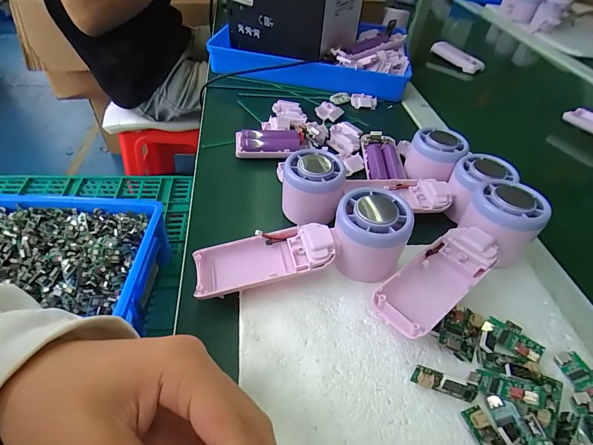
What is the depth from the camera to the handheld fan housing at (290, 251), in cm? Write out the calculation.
Edges: (193, 254), (412, 232)
Actual span across the line of sight ≈ 17.3 cm
Span in pixels = sqrt((412 - 193)^2 + (254 - 232)^2) = 220 px
Focal length ≈ 340 px
Distance = focal length * actual span / span in pixels = 340 * 17.3 / 220 = 26.7 cm
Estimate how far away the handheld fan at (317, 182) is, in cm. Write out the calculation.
Edges: (313, 148), (313, 223)
Actual span across the line of sight ≈ 7.0 cm
Span in pixels = 223 - 148 = 75 px
Distance = focal length * actual span / span in pixels = 340 * 7.0 / 75 = 31.7 cm
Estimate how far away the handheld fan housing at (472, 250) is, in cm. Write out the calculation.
Edges: (387, 323), (532, 188)
Actual span across the line of sight ≈ 15.2 cm
Span in pixels = sqrt((532 - 387)^2 + (323 - 188)^2) = 198 px
Distance = focal length * actual span / span in pixels = 340 * 15.2 / 198 = 26.1 cm
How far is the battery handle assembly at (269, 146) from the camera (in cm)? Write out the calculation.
Edges: (235, 143), (302, 143)
Actual span across the line of sight ≈ 7.9 cm
Span in pixels = 302 - 235 = 67 px
Distance = focal length * actual span / span in pixels = 340 * 7.9 / 67 = 40.1 cm
